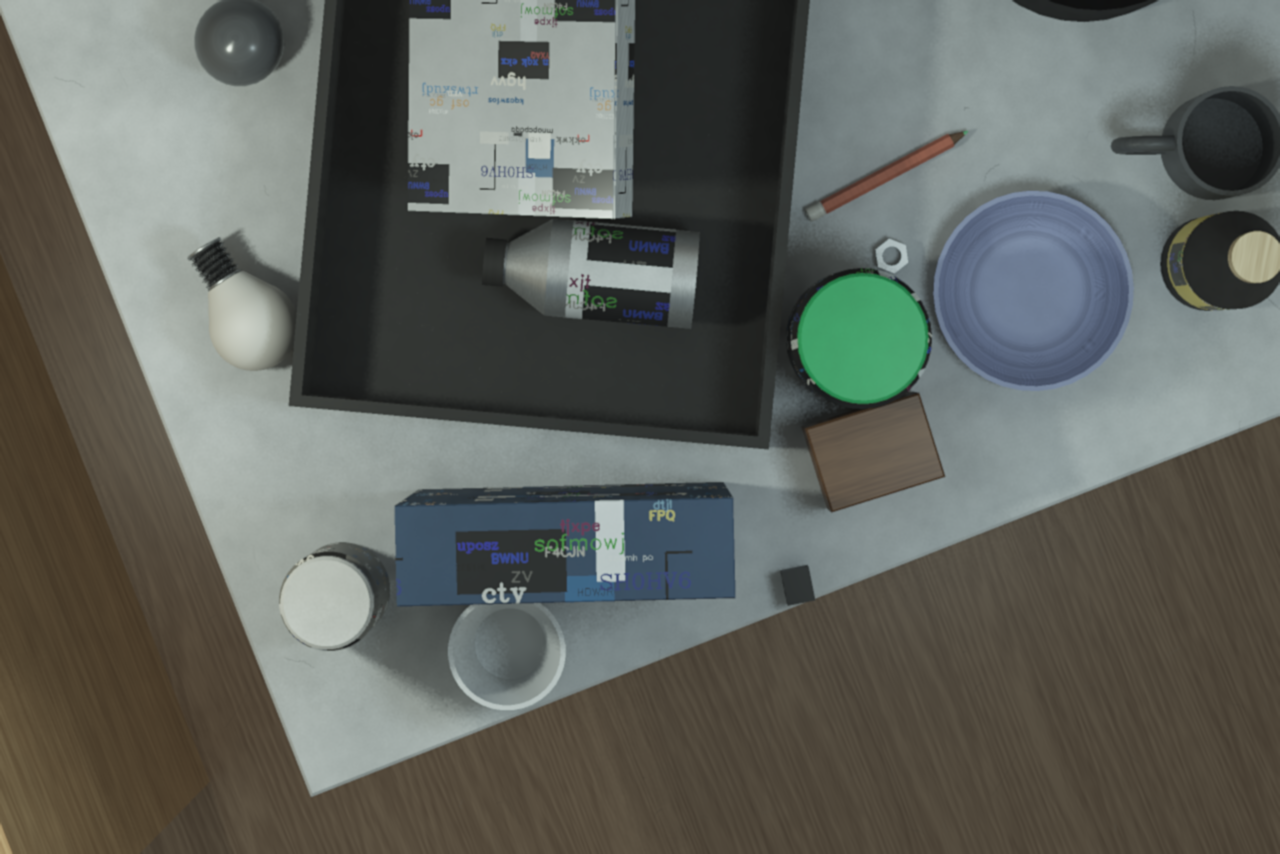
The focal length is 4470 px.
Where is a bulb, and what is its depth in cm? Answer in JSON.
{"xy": [244, 312], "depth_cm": 279.5}
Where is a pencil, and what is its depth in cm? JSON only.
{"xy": [883, 175], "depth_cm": 284.0}
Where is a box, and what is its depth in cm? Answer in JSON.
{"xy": [565, 544], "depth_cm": 256.3}
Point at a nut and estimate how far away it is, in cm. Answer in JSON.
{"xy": [902, 253], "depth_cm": 284.0}
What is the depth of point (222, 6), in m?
2.80
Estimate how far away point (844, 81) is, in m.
2.85
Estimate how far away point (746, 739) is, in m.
3.62
